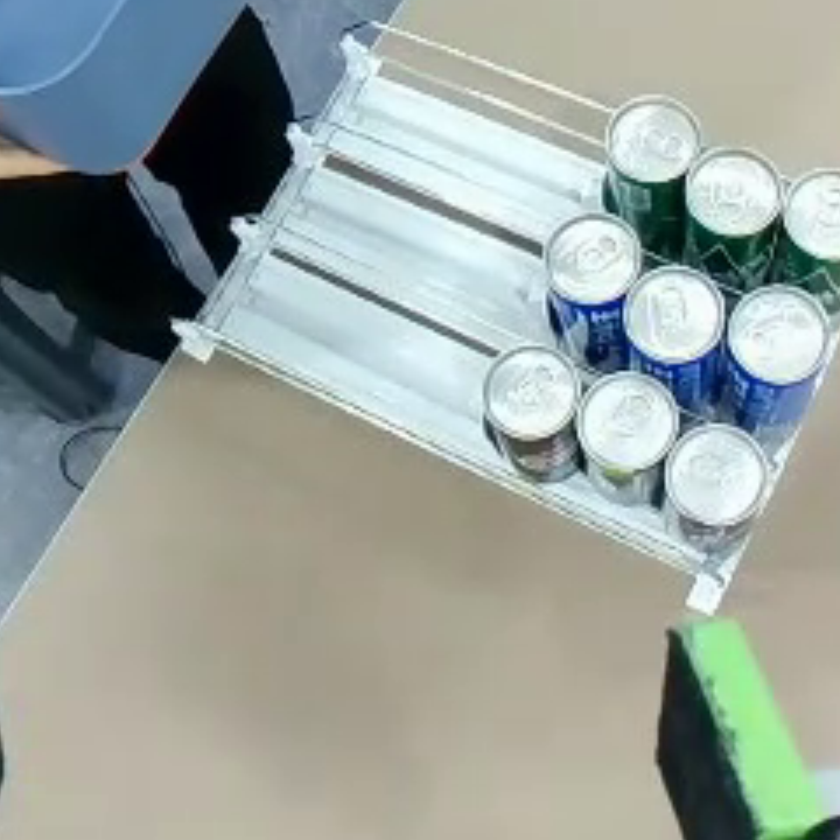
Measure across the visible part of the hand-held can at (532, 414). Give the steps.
Real span ≈ 4.7 cm
Edge pixels: (484, 414), (575, 414)
Apparent span = 575 − 484 = 91 px
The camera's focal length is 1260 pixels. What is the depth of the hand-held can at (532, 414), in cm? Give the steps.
Distance = focal length × real span / apparent span = 1260 × 4.7 / 91 = 65.1 cm
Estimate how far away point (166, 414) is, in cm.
81.9
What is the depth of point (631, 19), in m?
0.844
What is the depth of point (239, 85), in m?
1.139
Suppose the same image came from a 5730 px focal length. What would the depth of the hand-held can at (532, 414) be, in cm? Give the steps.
Distance = focal length × real span / apparent span = 5730 × 4.7 / 91 = 295.9 cm
